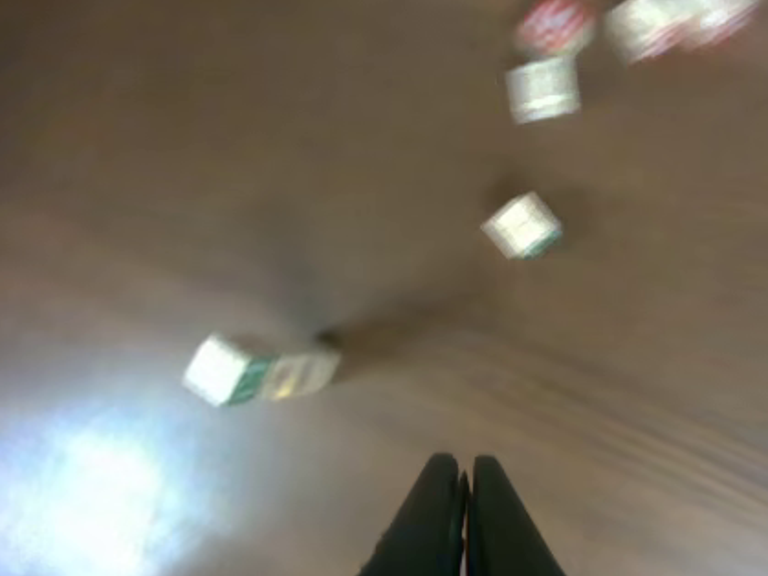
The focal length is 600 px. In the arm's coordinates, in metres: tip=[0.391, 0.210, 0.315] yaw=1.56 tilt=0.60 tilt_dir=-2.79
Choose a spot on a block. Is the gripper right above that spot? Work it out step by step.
Block: at (525, 230)
Where the gripper would land: (570, 375)
Gap right in the picture ≈ -0.027 m
Gap up in the picture ≈ 0.096 m
Picture right, in the arm's axes = (cos(yaw), sin(yaw)) = (cos(1.56), sin(1.56)) = (0.011, 1.000)
Picture up, in the arm's axes = (-sin(yaw), cos(yaw)) = (-1.000, 0.011)
Move = gap right × picture right + gap up × picture up = -0.027 × (0.011, 1.000) + 0.096 × (-1.000, 0.011) = (-0.096, -0.026) m
Goal = tip + move = (0.391, 0.210) + (-0.096, -0.026) = (0.295, 0.184) m
Length of the move = √((-0.096)² + (-0.026)²) = 0.099 m
Lined up (within 0.02 m)? 0.099 ≥ 0.02, so no
